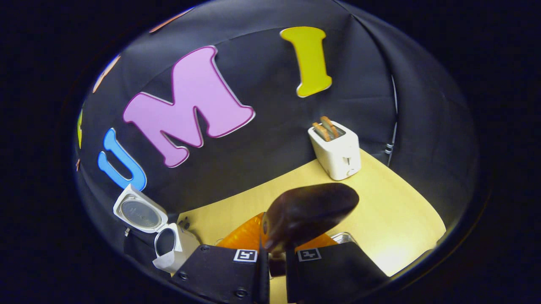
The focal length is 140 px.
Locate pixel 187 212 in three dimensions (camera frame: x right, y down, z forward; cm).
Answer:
(-53.8, 41.1, 67.9)

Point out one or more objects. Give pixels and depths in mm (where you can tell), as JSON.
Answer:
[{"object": "open cooker", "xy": [173, 248]}, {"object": "white toaster", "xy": [336, 152], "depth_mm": 384}, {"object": "dark wooden spoon", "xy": [308, 211]}]

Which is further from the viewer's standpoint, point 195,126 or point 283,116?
point 283,116

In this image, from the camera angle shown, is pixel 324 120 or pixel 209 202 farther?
pixel 209 202

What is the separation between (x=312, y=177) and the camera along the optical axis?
21.18 inches

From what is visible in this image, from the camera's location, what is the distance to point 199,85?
26.7 centimetres

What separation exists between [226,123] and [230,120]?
0.046 feet

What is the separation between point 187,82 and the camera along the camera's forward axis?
248 mm

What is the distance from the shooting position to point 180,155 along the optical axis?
37.2cm

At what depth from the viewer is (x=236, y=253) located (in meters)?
0.06

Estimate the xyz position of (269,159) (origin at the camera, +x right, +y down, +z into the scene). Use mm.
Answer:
(-6, 17, 547)

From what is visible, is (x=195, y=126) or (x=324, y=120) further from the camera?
(x=324, y=120)

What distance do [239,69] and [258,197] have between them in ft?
1.80

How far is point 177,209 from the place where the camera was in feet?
2.00

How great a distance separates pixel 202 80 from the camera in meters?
0.26

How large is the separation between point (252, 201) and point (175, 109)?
1.645 ft

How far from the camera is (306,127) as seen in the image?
19.97 inches

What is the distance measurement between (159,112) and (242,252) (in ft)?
1.33
